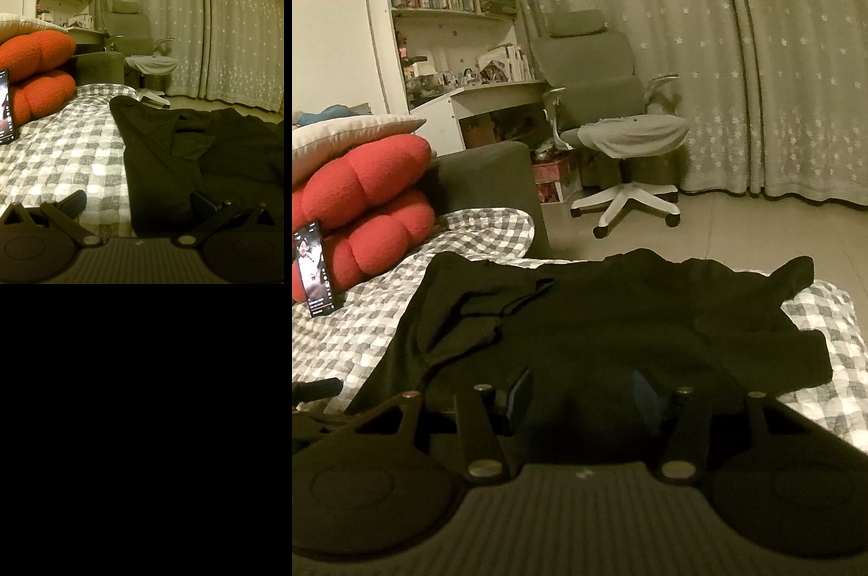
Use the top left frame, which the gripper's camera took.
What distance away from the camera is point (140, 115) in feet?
0.880

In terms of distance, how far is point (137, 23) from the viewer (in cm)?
128.7

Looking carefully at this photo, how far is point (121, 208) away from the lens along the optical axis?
0.442 ft

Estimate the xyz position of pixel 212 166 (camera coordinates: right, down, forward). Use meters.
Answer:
(0.083, 0.027, 0.177)

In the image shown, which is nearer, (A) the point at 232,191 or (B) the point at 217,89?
(A) the point at 232,191

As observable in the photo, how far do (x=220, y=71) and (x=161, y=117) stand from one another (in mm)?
1649

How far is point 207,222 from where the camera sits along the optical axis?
0.234ft

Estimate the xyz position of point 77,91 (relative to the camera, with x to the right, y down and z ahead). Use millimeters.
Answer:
(-223, -178, 520)

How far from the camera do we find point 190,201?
13.1 centimetres

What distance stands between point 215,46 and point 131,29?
2.817ft

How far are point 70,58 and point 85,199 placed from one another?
0.514 metres

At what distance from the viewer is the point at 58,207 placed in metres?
0.093

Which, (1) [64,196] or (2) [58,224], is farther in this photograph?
(1) [64,196]

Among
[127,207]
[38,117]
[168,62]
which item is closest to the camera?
[127,207]

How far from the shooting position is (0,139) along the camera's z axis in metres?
0.239

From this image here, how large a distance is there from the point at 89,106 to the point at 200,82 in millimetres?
1566

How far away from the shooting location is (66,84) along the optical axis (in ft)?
1.264

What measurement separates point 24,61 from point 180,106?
139.3 centimetres

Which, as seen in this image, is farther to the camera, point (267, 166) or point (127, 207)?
point (267, 166)

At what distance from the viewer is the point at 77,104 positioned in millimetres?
378

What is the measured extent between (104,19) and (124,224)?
1570 mm

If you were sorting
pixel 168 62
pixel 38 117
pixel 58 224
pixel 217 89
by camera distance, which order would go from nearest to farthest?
pixel 58 224 < pixel 38 117 < pixel 168 62 < pixel 217 89

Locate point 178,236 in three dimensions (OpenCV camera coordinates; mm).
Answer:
(16, 40, 60)
